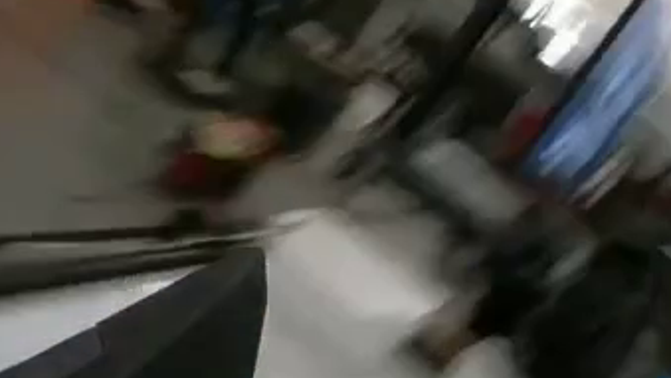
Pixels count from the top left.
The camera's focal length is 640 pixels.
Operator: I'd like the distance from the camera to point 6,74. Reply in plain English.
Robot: About 3.29 m.
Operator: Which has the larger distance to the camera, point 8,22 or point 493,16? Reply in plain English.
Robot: Point 8,22, it's more distant.
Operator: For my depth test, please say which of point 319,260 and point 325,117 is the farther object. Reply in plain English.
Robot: That would be point 325,117.
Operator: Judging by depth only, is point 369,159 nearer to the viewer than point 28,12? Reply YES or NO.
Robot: YES
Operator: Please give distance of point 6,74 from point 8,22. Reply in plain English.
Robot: About 0.83 m, straight-line.
